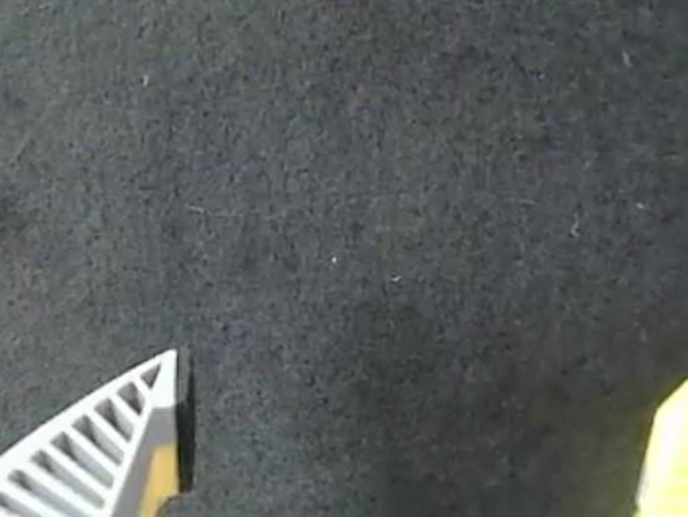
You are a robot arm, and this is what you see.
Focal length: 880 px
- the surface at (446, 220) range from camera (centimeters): 16.1
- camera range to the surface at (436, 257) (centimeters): 16.0
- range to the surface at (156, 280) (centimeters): 17.0
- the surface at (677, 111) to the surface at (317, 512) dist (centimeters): 9.1
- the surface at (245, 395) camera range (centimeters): 16.2
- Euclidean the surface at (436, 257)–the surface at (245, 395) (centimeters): 4.2
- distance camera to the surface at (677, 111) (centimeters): 15.7
